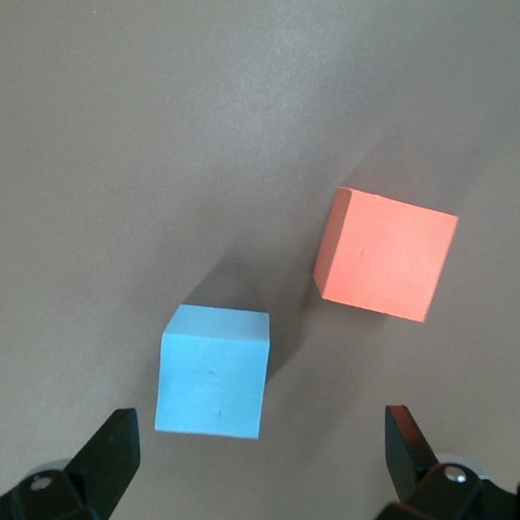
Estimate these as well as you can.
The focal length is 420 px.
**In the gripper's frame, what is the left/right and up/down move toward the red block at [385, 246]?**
6.3 centimeters right, 6.0 centimeters up

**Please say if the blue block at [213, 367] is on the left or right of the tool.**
left

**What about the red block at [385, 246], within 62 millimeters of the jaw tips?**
no

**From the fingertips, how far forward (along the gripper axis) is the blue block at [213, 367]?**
7.3 centimeters

